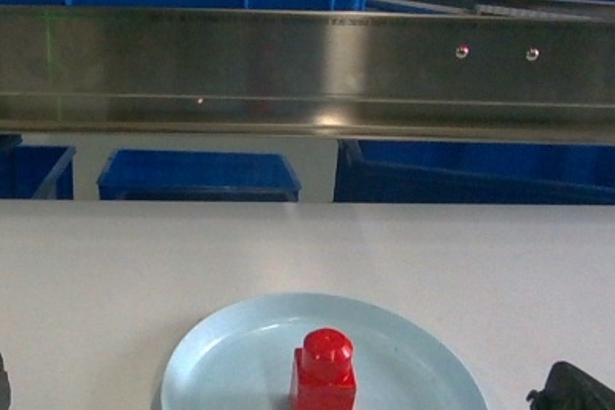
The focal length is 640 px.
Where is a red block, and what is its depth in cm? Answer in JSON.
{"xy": [323, 385], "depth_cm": 33.4}
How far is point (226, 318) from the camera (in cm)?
42.1
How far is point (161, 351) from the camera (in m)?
0.41
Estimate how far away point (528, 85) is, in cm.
50.9
